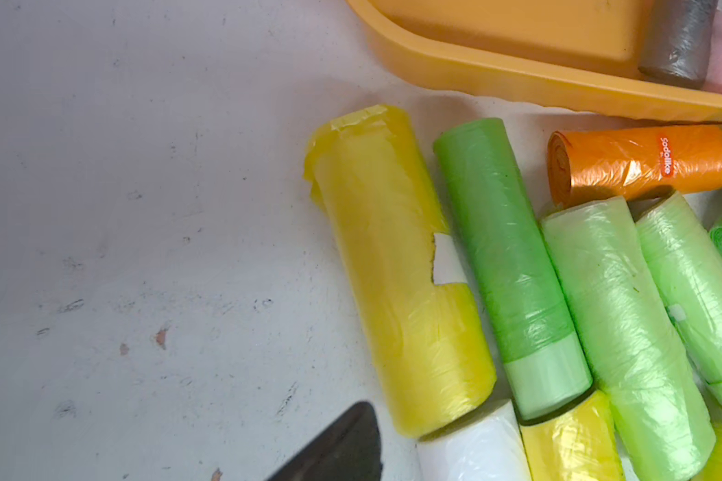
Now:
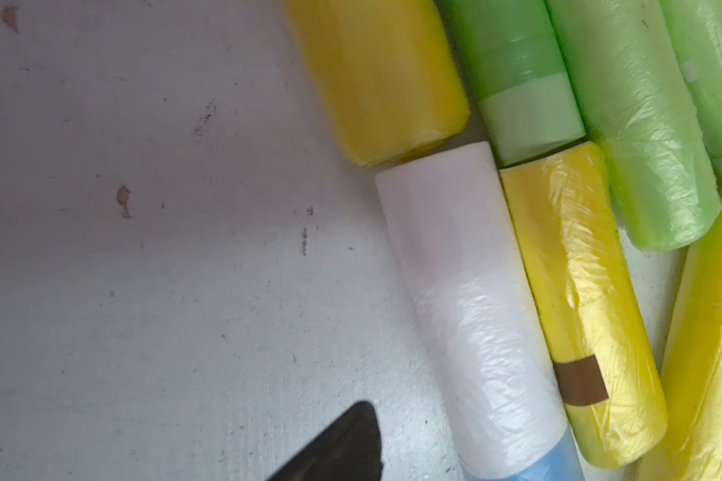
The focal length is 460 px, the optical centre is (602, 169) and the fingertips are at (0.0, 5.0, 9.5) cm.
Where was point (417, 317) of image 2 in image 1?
out of view
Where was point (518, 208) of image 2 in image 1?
[536, 465]
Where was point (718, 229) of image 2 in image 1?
[715, 459]
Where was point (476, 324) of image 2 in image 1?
out of view
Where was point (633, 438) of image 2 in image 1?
out of view
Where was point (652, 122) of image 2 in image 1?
[647, 373]
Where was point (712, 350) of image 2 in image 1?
out of view
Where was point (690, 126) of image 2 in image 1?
[680, 368]
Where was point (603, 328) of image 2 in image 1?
out of view
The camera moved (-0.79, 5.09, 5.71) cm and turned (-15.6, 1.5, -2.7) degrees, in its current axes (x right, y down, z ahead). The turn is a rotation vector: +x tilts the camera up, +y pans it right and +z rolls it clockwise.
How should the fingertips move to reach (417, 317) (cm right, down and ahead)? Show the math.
Same point in image 1: out of view, so can't triangulate
Estimated depth ~ 17.7 cm
Right of the camera ~ -7.1 cm
Down from the camera ~ 5.3 cm
From the fingertips = (right, down, depth) - fingertips = (-7.1, 5.3, 17.7) - (0.0, 5.0, 9.5) = (-7.1, 0.3, 8.2) cm
Would the fingertips close on that exact spot? no
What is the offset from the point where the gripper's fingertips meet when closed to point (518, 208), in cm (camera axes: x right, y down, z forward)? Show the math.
Same point in image 1: (536, 465)
Lens distortion: small, but non-square pixels can throw off triangulation
Estimated depth ~ 18.9 cm
Right of the camera = (x - centre x) * depth / focal length = (518 - 602) * 18.9 / 460 = -3.5 cm
Down from the camera = (y - centre y) * depth / focal length = (208 - 169) * 18.9 / 460 = 1.6 cm
From the fingertips = (right, down, depth) - fingertips = (-3.5, 1.6, 18.9) - (0.0, 5.0, 9.5) = (-3.5, -3.4, 9.4) cm
Would the fingertips close on that exact spot? no
